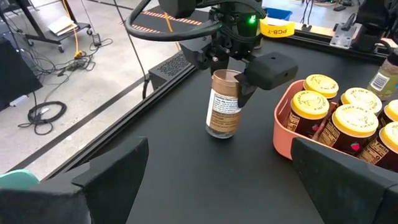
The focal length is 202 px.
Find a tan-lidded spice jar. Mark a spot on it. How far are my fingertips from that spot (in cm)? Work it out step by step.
Where the fingertips would meet: at (219, 149), depth ≈ 11.0 cm
Tan-lidded spice jar: at (224, 112), depth ≈ 33.5 cm
Ahead = object depth - fingertip depth = 33.5 - 11.0 = 22.5 cm
Right of the fingertips ≈ 2.9 cm
Down from the fingertips ≈ -2.2 cm
Total distance = √(ahead² + right² + down²) = √(22.5² + 2.9² + (-2.2)²) = 22.8 cm
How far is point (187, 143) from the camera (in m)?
0.383
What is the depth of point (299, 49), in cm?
61.1
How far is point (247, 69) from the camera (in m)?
0.257
